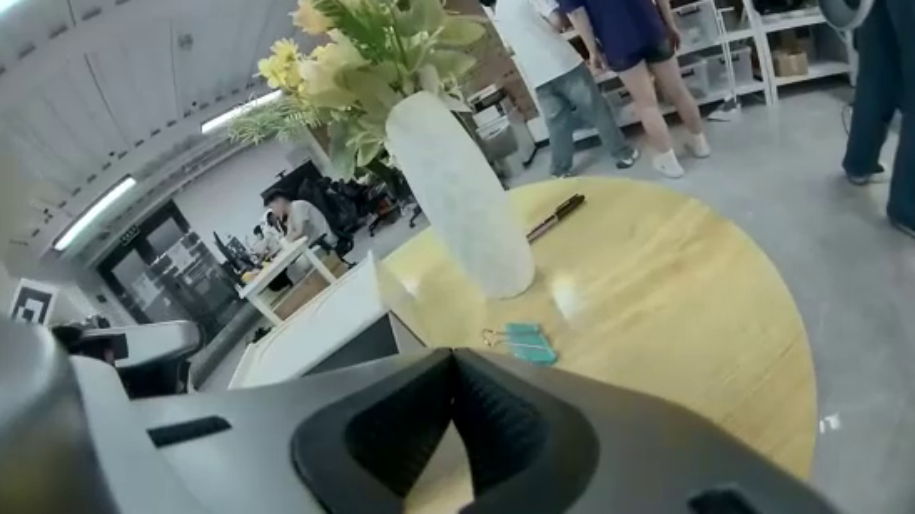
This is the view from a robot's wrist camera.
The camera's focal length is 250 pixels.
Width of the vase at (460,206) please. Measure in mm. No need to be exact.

Roughly 67mm.

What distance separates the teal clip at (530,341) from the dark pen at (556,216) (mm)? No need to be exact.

Roughly 173mm.

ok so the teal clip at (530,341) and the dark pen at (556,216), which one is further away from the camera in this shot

The dark pen.

